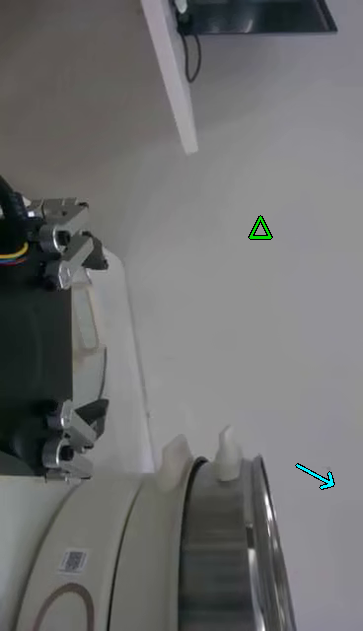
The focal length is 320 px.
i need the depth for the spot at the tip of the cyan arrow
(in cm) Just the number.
56.9
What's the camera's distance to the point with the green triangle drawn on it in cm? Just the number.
62.9
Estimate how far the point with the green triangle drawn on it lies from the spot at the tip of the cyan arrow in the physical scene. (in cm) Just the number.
48.9
